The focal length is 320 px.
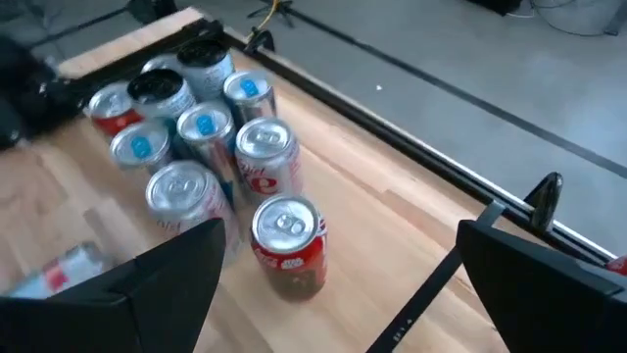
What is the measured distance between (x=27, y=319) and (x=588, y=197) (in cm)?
187.6

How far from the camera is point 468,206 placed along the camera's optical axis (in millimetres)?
452

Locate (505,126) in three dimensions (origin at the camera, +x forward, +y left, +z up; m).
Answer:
(1.708, -1.004, 0.267)

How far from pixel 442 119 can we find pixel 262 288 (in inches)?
64.82

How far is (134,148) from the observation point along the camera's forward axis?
0.282m

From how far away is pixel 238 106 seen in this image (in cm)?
33.0

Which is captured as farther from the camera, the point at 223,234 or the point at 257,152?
the point at 257,152

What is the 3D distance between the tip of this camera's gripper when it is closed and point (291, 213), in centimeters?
15.4

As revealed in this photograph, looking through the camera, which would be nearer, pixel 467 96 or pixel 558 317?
pixel 558 317

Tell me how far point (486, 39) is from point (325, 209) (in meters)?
2.349

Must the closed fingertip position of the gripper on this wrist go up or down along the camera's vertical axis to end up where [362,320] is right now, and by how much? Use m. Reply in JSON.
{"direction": "down", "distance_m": 0.128}

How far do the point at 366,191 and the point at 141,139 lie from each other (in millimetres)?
300

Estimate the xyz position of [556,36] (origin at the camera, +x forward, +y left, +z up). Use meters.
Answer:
(2.229, -1.683, 0.989)

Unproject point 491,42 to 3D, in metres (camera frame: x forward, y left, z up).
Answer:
(2.204, -1.202, 0.935)

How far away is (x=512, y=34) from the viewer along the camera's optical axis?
2257 mm

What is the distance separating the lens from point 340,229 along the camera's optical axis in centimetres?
38.9

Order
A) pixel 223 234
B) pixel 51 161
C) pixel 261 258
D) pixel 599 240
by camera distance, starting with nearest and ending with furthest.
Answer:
pixel 223 234 < pixel 261 258 < pixel 51 161 < pixel 599 240

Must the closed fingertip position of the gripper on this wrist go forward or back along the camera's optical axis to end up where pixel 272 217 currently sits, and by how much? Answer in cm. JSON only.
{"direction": "forward", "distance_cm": 14.8}

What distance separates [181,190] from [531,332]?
26.2 cm

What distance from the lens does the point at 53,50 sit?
221.5 centimetres

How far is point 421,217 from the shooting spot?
0.442 metres

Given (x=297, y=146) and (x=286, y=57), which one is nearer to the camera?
(x=297, y=146)

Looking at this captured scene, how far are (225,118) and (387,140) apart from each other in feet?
0.955

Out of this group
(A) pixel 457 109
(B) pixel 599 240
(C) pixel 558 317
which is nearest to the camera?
(C) pixel 558 317

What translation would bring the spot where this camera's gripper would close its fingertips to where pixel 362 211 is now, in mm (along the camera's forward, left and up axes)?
(341, -51, -31)

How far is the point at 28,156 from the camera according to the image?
0.520 meters

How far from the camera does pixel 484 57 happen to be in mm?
2096
